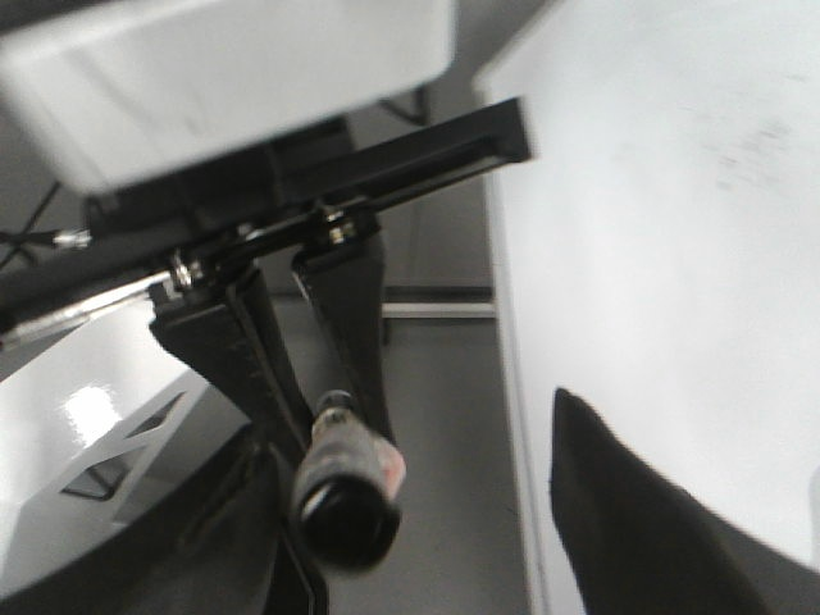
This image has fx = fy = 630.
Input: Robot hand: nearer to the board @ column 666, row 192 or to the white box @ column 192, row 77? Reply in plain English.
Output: Between the white box @ column 192, row 77 and the board @ column 666, row 192, the end-of-arm tool is nearest to the white box.
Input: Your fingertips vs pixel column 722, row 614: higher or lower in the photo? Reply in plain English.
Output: The fingertips are higher in the photo.
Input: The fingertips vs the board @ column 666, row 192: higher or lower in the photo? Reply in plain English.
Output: In the photo, the fingertips appear lower than the board @ column 666, row 192.
